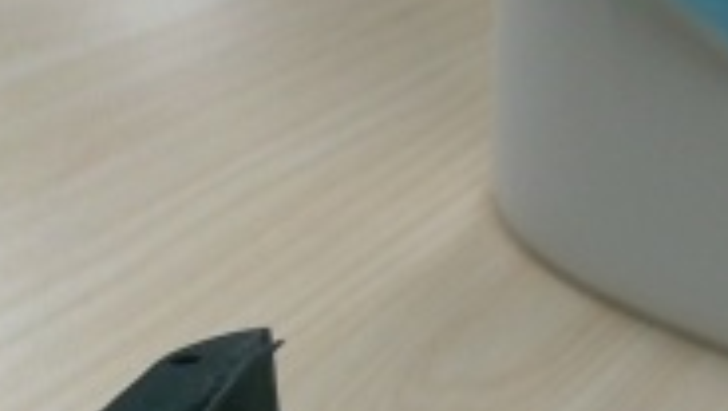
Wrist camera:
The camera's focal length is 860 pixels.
(1) What's the 3D distance the surface at column 251, row 211 to the surface at column 195, row 274 (cm)? Return JSON.
Solution: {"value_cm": 3.3}
(2) Is distance camera to the surface at column 251, row 211 smaller than 50 centimetres? Return JSON.
Solution: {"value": true}
(3) Can you tell how far the surface at column 152, row 282 is from the camera (cm)? Return JSON.
Solution: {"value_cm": 27.8}
(4) Depth order question: does the surface at column 132, row 409 come after the surface at column 168, row 223 going away from the camera? Return JSON.
Solution: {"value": false}
(5) Tell me how far it is between the surface at column 152, row 282 and the surface at column 168, row 223. Give it in cm. Return JSON.
Solution: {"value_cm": 2.7}
(6) 11 centimetres — is the surface at column 195, row 274 closer than that to the camera? Return JSON.
Solution: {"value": false}
(7) quick q: the surface at column 219, row 329 under 60 centimetres from the cam? Return JSON.
Solution: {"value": true}
(8) Find the distance between the surface at column 231, row 270 and the camera. Give it in cm. Return JSON.
Solution: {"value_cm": 28.1}
